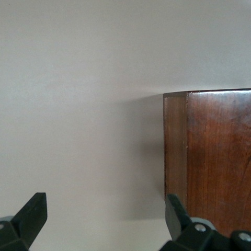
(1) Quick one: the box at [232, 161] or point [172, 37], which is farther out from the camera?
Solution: Point [172, 37].
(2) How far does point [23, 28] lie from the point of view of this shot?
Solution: 57.6cm.
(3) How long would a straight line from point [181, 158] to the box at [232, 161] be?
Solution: 10.3cm.
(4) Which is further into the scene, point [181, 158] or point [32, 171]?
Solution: Point [32, 171].
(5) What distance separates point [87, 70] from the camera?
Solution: 59.9cm.
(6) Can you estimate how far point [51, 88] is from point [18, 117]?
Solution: 13.5cm.
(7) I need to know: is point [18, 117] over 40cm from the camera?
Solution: Yes.
